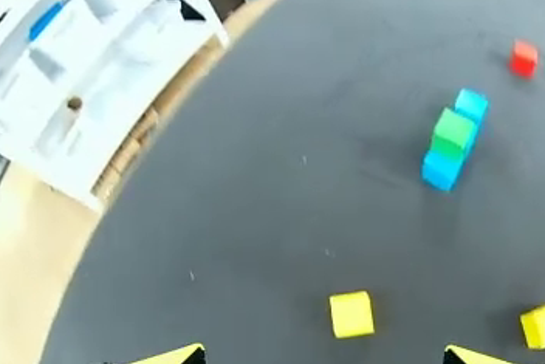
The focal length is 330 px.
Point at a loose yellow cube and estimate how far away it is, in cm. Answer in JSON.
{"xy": [353, 312], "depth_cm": 25.3}
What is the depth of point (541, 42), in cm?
34.1
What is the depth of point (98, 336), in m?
0.319
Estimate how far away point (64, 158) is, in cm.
108.6
